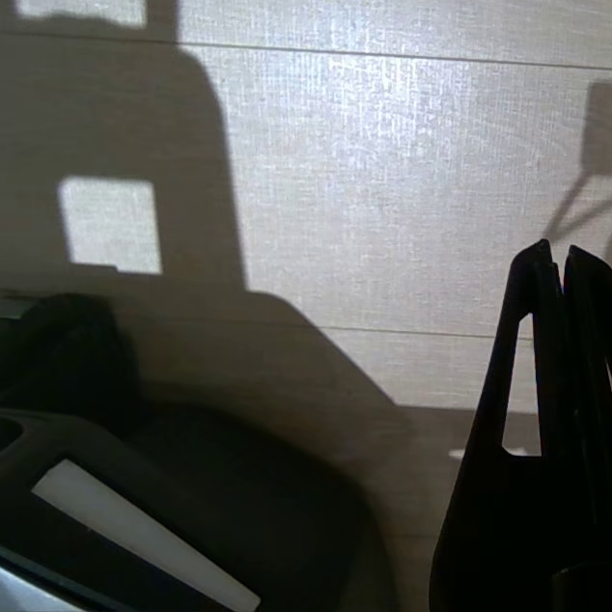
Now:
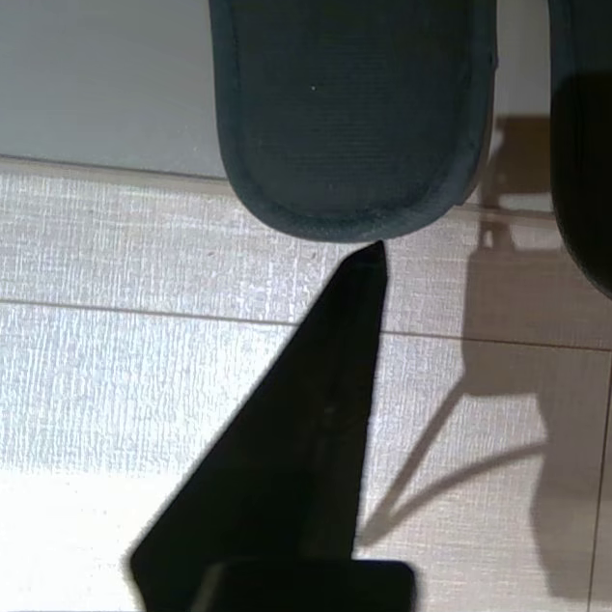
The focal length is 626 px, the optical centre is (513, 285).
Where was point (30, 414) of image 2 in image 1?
out of view
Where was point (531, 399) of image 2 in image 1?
out of view
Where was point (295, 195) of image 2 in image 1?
out of view
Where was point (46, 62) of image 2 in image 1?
out of view
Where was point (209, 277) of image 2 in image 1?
out of view
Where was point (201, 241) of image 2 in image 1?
out of view
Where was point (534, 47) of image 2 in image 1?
out of view
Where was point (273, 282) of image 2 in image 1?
out of view
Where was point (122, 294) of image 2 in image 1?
out of view
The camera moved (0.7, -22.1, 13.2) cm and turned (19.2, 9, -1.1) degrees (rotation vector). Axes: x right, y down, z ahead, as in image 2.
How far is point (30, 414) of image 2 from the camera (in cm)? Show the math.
In image 1: out of view, so can't triangulate
Depth by eye ≈ 25.6 cm
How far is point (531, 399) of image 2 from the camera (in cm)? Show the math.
In image 1: out of view, so can't triangulate
Depth by eye ≈ 27.6 cm
